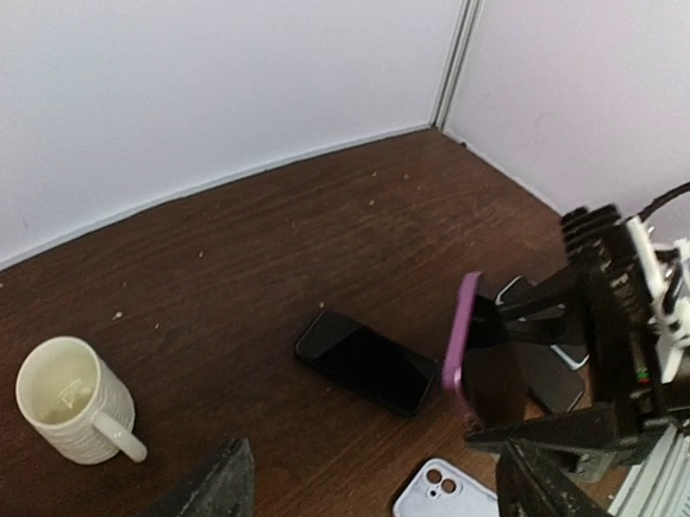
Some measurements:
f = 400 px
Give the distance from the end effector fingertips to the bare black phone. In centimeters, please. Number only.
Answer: 33.9
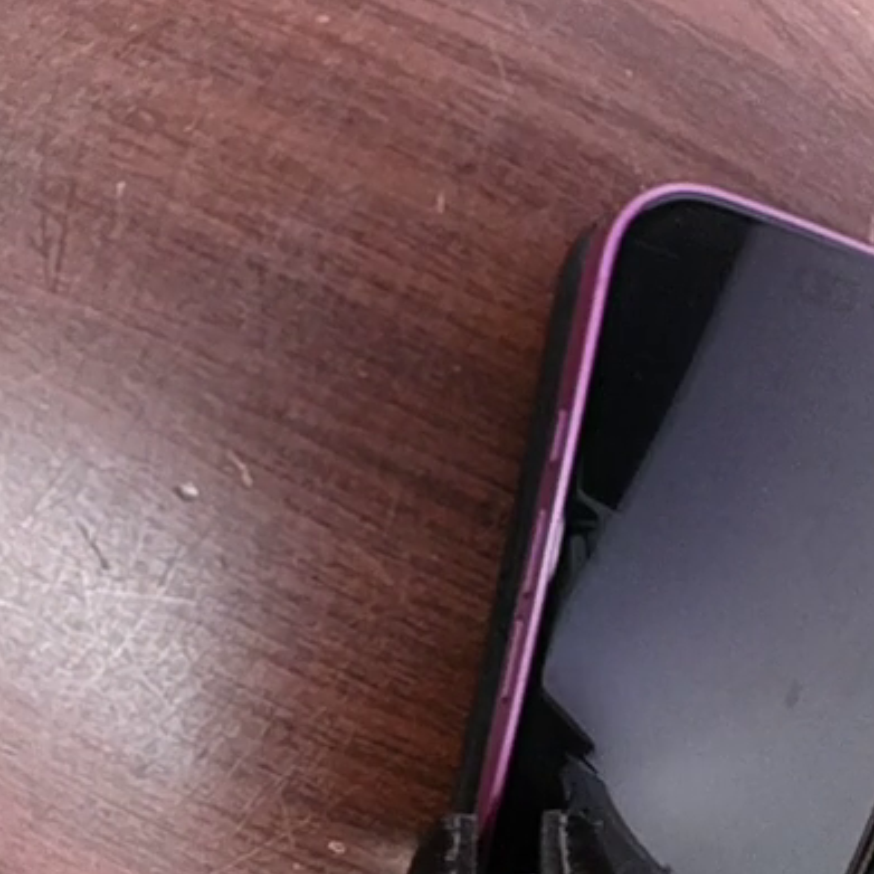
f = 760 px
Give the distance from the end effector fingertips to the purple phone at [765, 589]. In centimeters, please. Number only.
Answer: 5.0
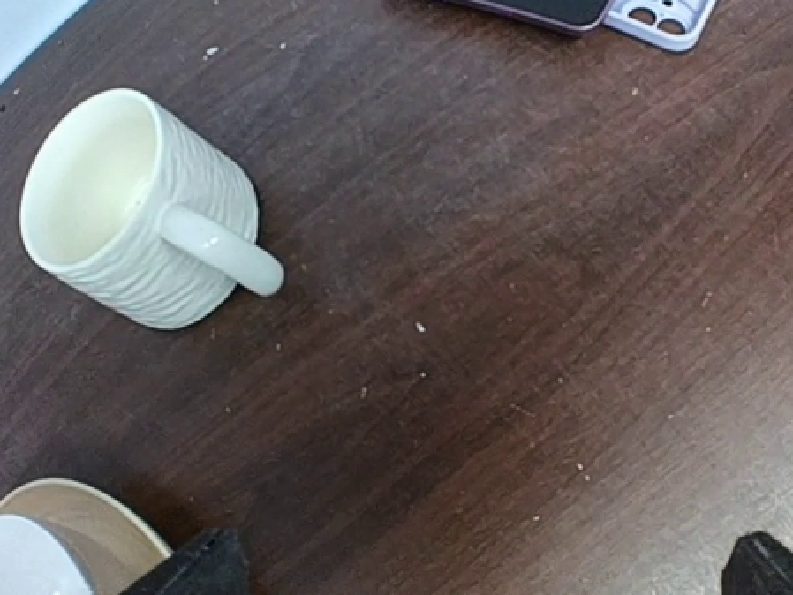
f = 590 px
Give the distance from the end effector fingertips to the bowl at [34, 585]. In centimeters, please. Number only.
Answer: 24.2
